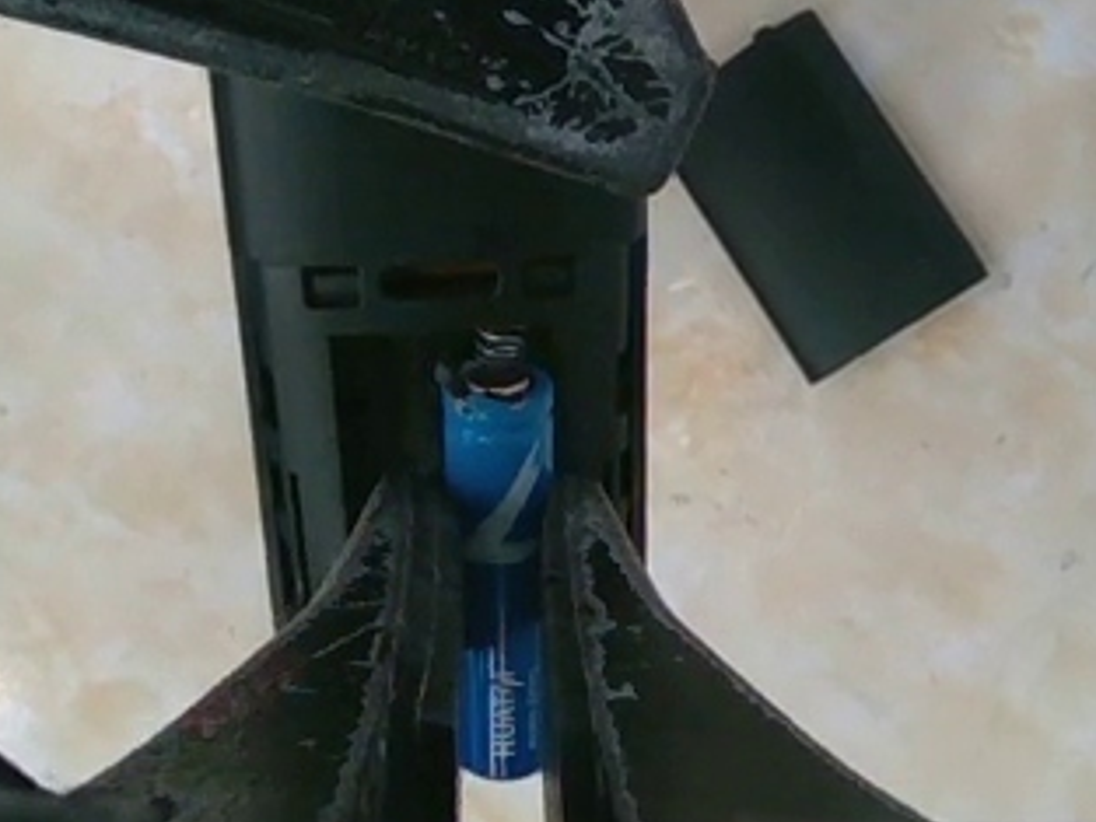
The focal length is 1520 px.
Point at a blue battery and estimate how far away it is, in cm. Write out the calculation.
Position in the image: (495, 400)
Edge pixels: (498, 337), (498, 778)
Apparent size = 778 - 337 = 441 px
Real size ≈ 4.1 cm
Distance from the camera = focal length * real size / apparent size = 1520 * 4.1 / 441 = 14.1 cm
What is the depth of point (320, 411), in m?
0.146
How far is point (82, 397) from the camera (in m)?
0.352
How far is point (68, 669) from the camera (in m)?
0.361
